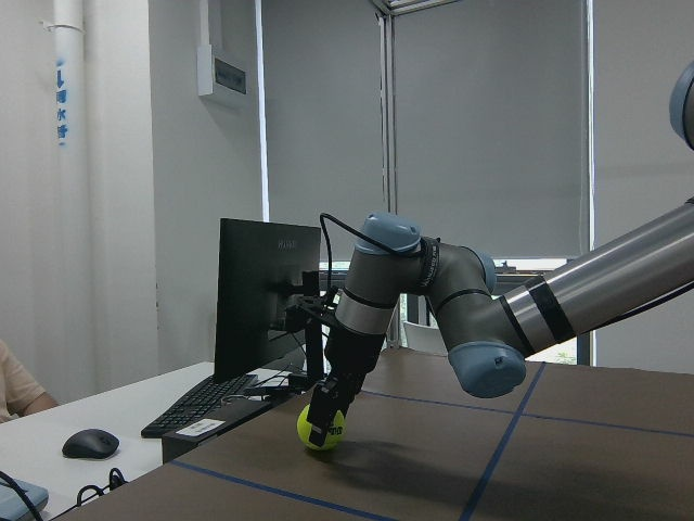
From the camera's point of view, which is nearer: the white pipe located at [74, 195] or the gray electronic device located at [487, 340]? gray electronic device
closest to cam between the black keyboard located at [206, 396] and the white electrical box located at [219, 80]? black keyboard
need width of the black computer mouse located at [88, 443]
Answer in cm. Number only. 5.7
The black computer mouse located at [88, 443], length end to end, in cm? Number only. 9.7
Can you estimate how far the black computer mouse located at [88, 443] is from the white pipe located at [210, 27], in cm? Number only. 218.4
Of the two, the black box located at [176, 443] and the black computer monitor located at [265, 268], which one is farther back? black computer monitor
